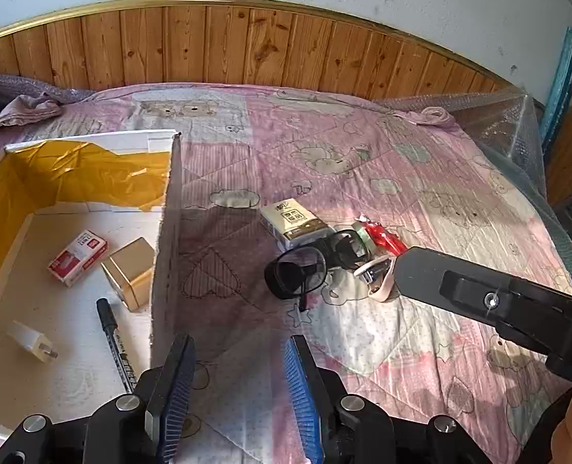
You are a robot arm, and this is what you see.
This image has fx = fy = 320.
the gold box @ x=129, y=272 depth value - 27 centimeters.
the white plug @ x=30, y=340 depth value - 21 centimeters.
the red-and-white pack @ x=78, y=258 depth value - 30 centimeters.
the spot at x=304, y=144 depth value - 57 centimeters.
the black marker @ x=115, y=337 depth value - 26 centimeters.
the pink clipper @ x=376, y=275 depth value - 36 centimeters.
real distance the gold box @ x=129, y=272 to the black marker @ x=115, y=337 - 6 centimeters.
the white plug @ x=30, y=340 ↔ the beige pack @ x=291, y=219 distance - 31 centimeters.
